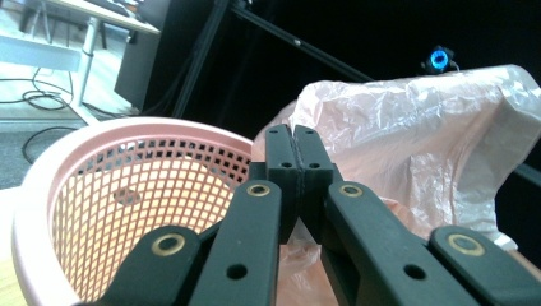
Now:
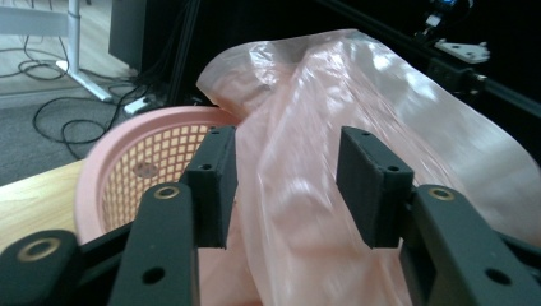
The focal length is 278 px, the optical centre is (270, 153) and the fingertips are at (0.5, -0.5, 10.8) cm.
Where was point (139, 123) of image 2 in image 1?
[123, 125]
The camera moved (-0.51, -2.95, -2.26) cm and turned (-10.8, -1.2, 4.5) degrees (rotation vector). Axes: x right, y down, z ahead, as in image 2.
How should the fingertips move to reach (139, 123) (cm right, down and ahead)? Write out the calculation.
Match in image 1: (123, 125)
Lens distortion: small
With the camera's turn undone = (123, 125) rotated by (10.8, 1.2, -4.5) degrees = (122, 83)
Disparity in y = 83 - 123 = -40 px
Pixels from centre = 83 - 153 = -70 px
Depth = (focal length * move down - pixels from centre * move ahead) / disparity = (278 * (-2.95) - (-70) * (-2.26)) / (-40) = (-820.1 - 158.2) / (-40) = -978.3 / (-40) = 24.5 cm
Right of the camera = (x - centre x) * depth / focal length = (139 - 270) * 24.5 / 278 = -11.5 cm
Down from the camera = (y - centre y) * depth / focal length = (123 - 153) * 24.5 / 278 = -2.6 cm
Offset = (right, down, depth) - fingertips = (-11.5, -2.6, 24.5) - (0.5, -0.5, 10.8) = (-12.0, -2.1, 13.7) cm
Would the fingertips close on that exact spot? no
